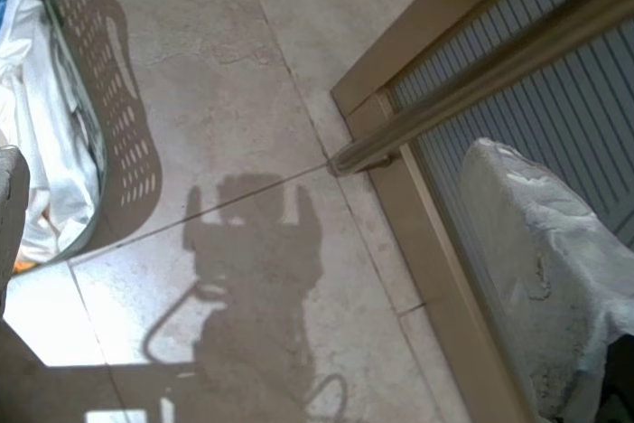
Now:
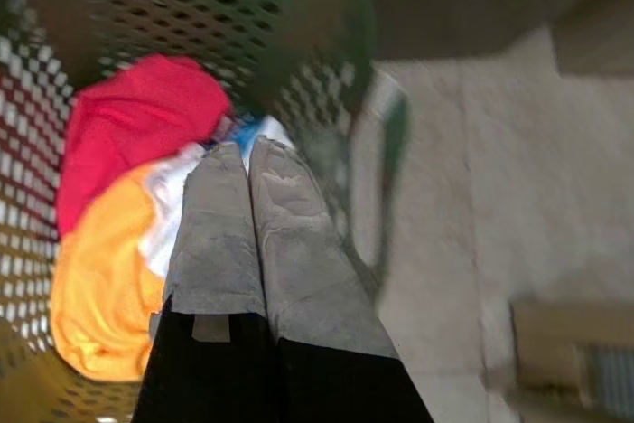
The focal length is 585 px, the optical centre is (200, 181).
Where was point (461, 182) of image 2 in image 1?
[251, 1]
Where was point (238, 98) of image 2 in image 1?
out of view
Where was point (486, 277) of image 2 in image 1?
[302, 79]
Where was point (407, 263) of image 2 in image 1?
[224, 91]
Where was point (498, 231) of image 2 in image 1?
[300, 34]
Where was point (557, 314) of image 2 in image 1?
[359, 77]
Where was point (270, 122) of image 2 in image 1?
out of view
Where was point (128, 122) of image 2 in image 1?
out of view
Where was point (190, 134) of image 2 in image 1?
out of view
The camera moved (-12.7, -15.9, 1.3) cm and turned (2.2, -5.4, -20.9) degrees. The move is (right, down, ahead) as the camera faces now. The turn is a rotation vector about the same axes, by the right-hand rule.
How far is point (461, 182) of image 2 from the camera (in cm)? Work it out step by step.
Match in image 1: (251, 1)
Lens distortion: small
Corrected for the turn = (251, 1) rotated by (-2.2, 5.4, 20.9) degrees = (363, 62)
Shift in y = 62 - 182 = -120 px
Pixels from centre = 62 - 181 = -119 px
Depth = (focal length * move down - pixels from centre * move ahead) / shift = (585 * (-15.9) - (-119) * 1.3) / (-120) = (-9301.5 - (-154.7)) / (-120) = -9146.8 / (-120) = 76.2 cm
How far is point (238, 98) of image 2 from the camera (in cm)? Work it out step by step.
Match in image 1: out of view, so can't triangulate
Depth ≈ 68.1 cm
